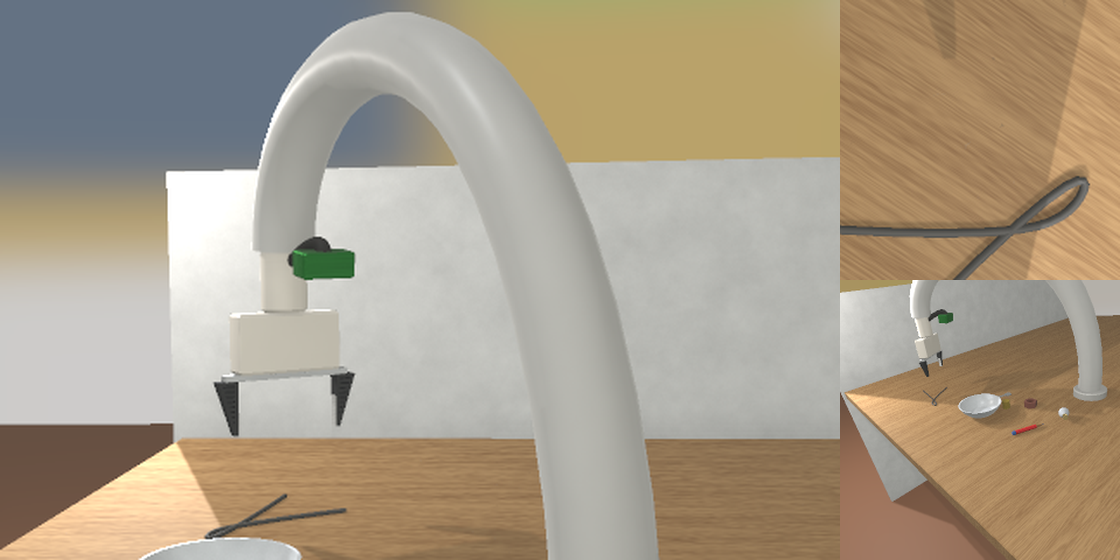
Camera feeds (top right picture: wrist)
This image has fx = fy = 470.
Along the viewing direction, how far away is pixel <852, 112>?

approximately 22.5 cm

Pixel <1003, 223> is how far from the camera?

approximately 24.6 cm

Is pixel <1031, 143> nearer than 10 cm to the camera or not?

no

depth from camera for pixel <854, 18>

approximately 22.0 cm

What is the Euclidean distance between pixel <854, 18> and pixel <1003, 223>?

approximately 12.6 cm

